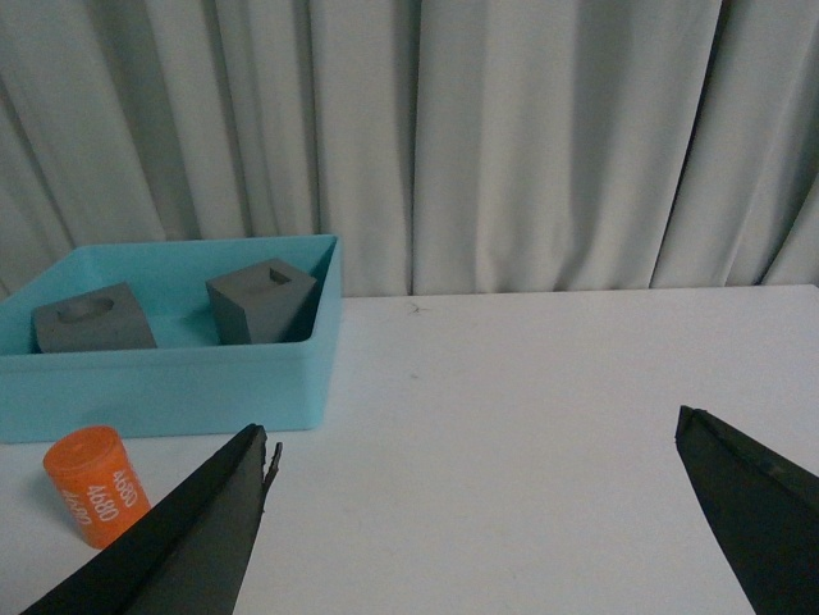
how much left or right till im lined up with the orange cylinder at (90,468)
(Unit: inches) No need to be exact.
Left 9 in
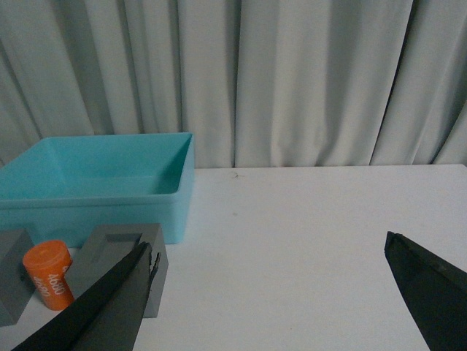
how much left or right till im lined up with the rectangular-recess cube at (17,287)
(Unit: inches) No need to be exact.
Left 11 in
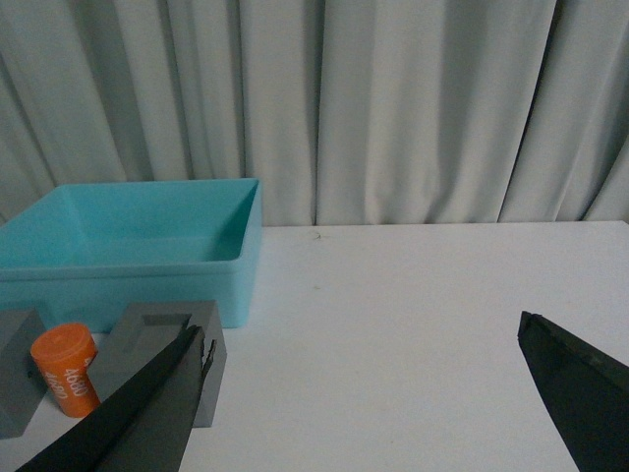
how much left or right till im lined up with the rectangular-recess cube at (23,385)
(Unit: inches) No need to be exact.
Left 11 in
